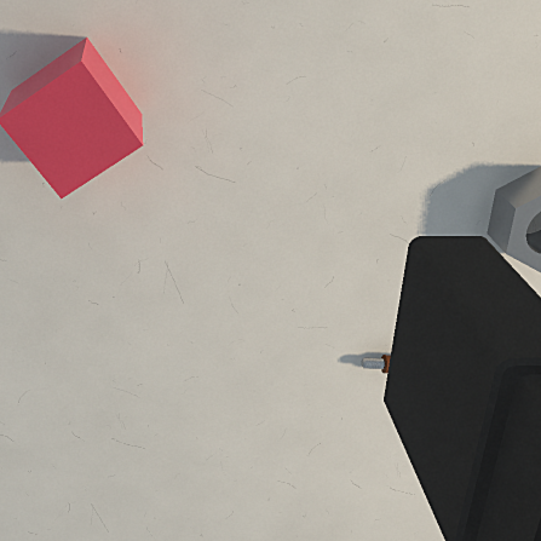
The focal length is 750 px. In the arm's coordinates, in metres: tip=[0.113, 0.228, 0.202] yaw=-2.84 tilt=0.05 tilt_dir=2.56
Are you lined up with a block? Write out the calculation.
Block: at (73, 119)
Going straight down, the gripper lands at: (114, 7)
Offset right in the image ≈ -0.015 m
Offset up in the image ≈ -0.033 m
Image right, in the arm's axes = (cos(yaw), sin(yaw)) = (cos(-2.84), sin(-2.84)) = (-0.955, -0.297)
Image up, in the arm's axes = (-sin(yaw), cos(yaw)) = (0.297, -0.955)
Move = offset right × image right + offset up × image up = -0.015 × (-0.955, -0.297) + (-0.033) × (0.297, -0.955) = (0.005, 0.036) m
New position = tip + move = (0.113, 0.228) + (0.005, 0.036) = (0.118, 0.264) m
Length of the move = √(0.005² + 0.036²) = 0.036 m
Lined up (within 0.02 m)? 0.036 ≥ 0.02, so no
